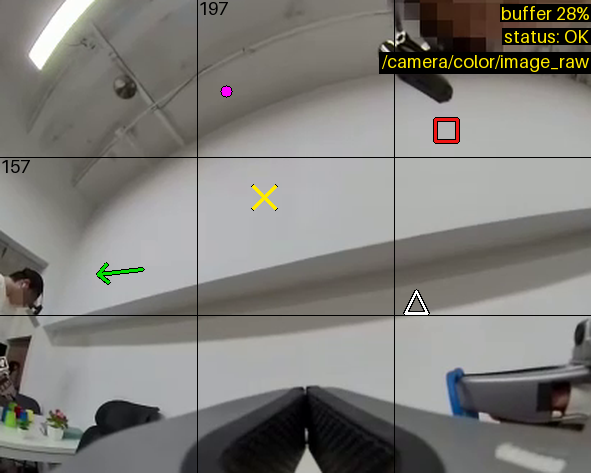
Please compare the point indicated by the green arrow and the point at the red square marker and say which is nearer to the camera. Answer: The point at the red square marker.
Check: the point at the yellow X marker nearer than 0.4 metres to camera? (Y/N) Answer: N.
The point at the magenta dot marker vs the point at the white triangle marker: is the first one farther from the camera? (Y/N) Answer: Y.
